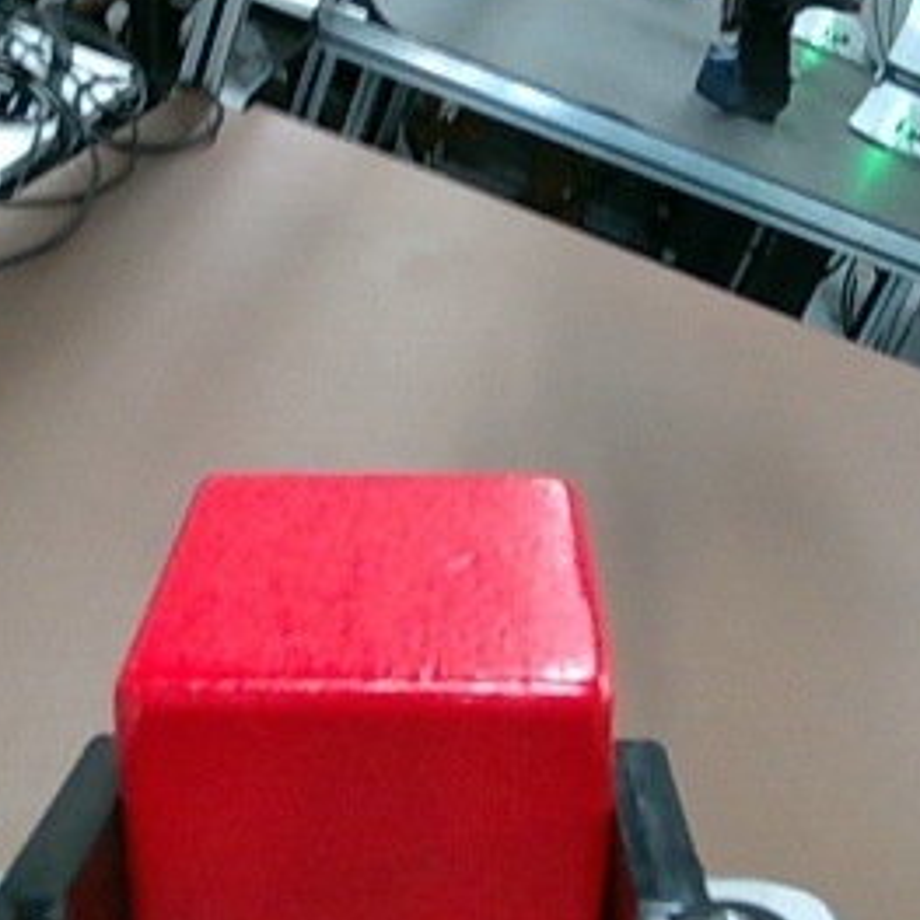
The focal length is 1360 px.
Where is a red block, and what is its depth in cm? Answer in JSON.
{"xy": [365, 676], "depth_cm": 13.4}
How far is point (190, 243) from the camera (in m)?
1.10
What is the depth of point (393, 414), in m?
0.95
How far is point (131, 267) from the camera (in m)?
1.02
